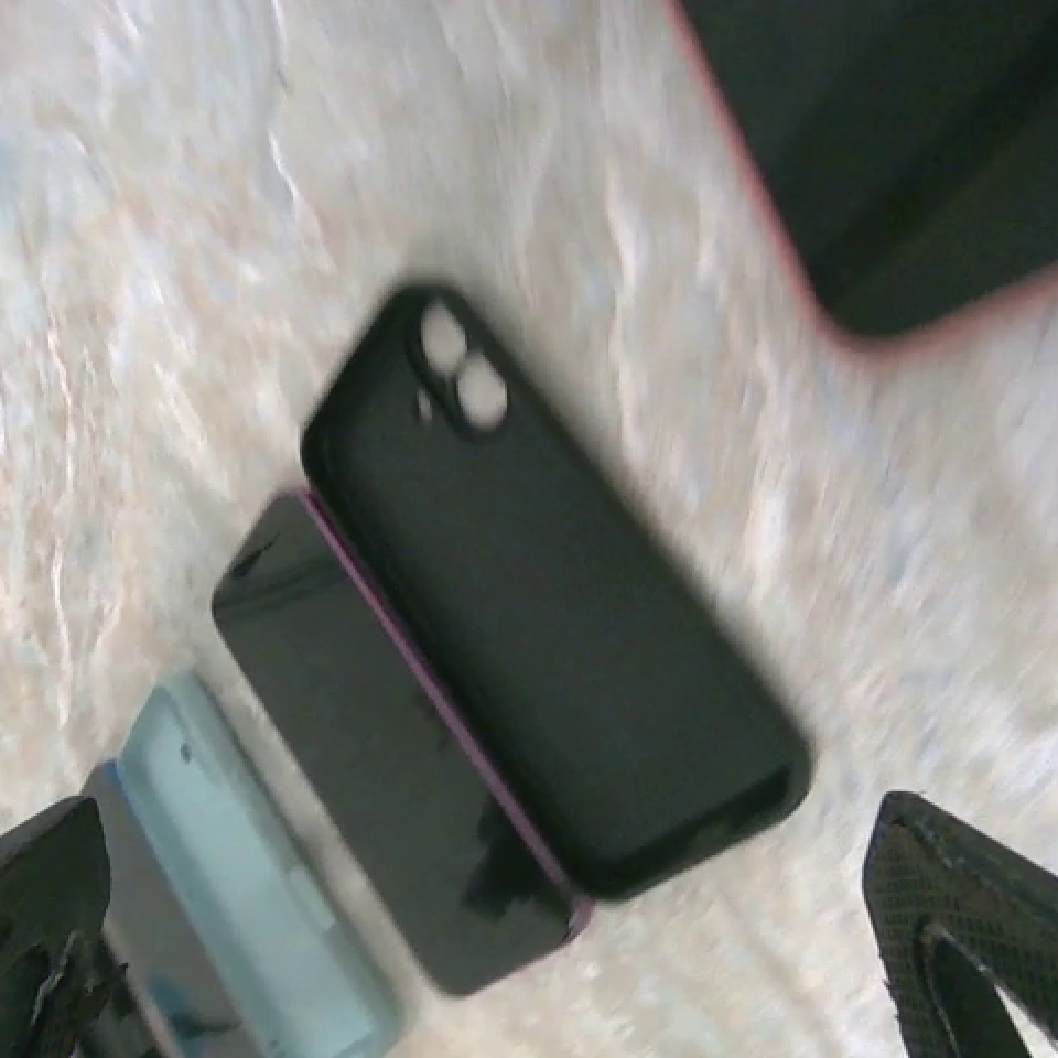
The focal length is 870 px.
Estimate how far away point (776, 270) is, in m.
0.164
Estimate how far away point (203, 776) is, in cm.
32.5
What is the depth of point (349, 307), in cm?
23.9
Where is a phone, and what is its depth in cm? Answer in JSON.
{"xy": [474, 891], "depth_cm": 23.0}
